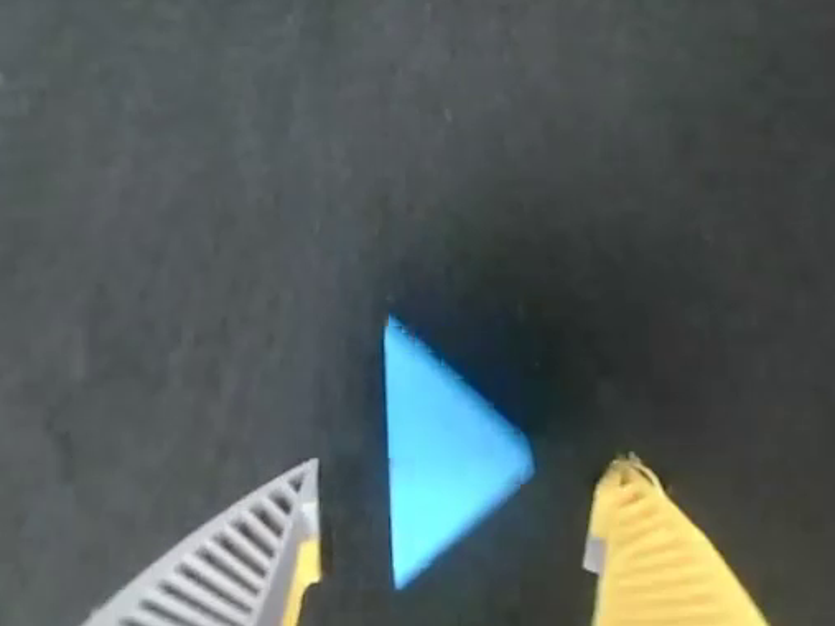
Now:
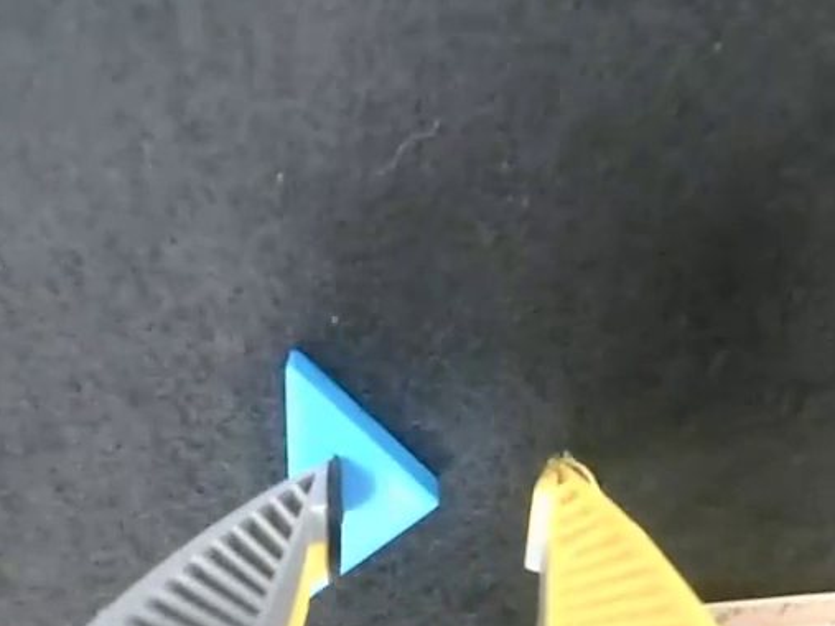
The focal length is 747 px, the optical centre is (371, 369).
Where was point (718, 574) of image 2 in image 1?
out of view
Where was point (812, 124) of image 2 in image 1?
out of view
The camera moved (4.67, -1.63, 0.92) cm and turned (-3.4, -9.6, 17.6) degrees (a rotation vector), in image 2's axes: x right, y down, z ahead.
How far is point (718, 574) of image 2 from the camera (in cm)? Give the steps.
Same point in image 1: out of view, so can't triangulate
Estimated depth ≈ 13.3 cm
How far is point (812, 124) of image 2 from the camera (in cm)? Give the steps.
Same point in image 1: out of view, so can't triangulate
Estimated depth ≈ 9.4 cm
